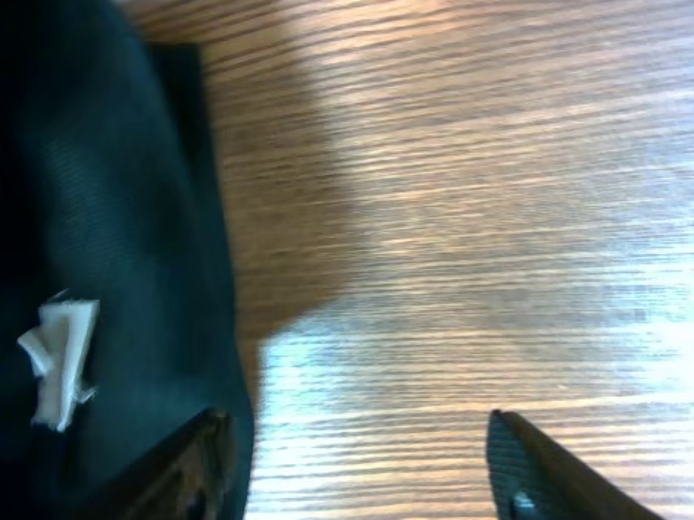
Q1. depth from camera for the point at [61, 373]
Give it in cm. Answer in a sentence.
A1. Along the camera's viewing axis, the point at [61, 373] is 15.4cm out.

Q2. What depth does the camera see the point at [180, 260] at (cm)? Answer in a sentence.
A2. Looking through the camera, the point at [180, 260] is about 14.6cm away.

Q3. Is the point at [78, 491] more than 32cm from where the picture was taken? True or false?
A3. False.

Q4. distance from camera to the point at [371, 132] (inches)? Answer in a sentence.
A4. Seen from the camera, the point at [371, 132] lies at a depth of 5.3in.

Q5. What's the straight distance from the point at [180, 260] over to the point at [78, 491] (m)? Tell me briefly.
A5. Straight-line distance, the point at [180, 260] to the point at [78, 491]: 0.092m.

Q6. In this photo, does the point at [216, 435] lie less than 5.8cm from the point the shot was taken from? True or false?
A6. False.

